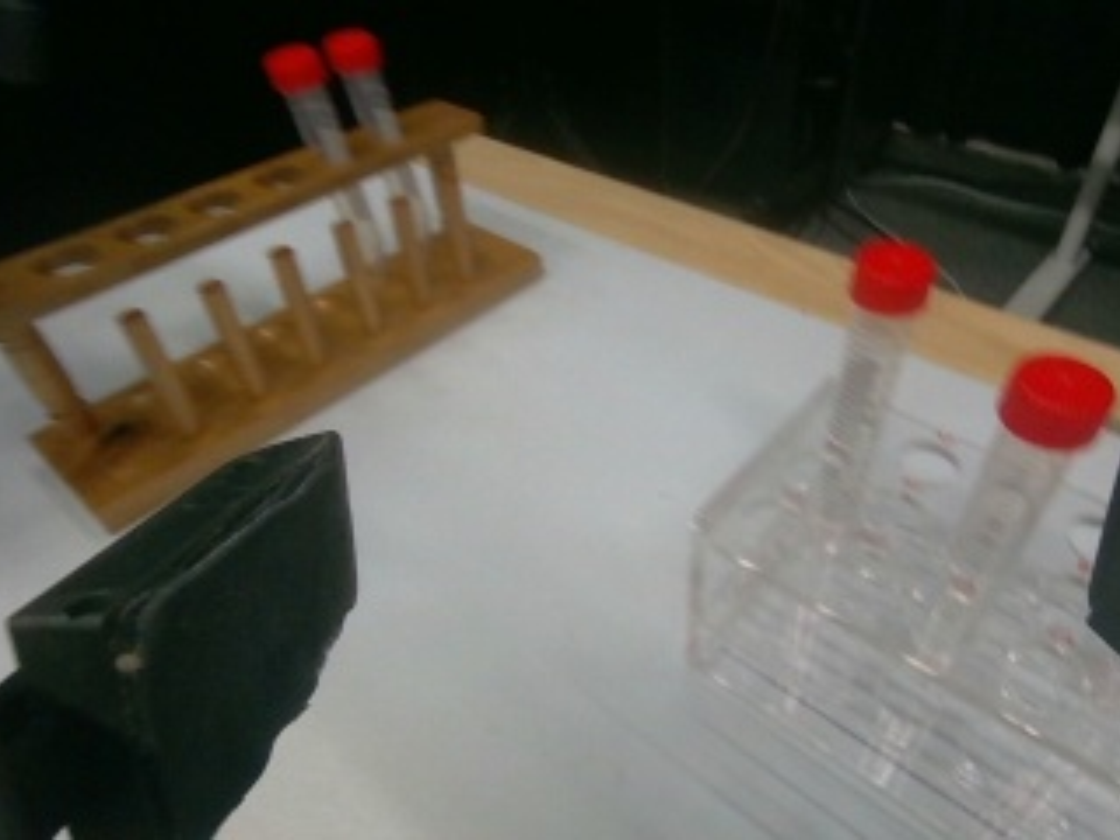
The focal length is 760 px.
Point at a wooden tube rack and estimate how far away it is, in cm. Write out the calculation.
Position in the image: (131, 446)
Edges: (191, 189), (291, 424)
Size in pixels = √((291 − 191)² + (424 − 189)²) = 255 px
Actual size ≈ 10.7 cm
Depth = focal length × actual size / size in pixels = 760 × 10.7 / 255 = 31.9 cm
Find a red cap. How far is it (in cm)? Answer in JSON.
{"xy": [1058, 393], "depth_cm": 15.5}
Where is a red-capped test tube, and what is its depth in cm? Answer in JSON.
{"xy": [292, 61], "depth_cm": 31.4}
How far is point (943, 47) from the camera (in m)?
1.914
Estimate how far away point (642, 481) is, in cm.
31.4
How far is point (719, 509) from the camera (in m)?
0.206
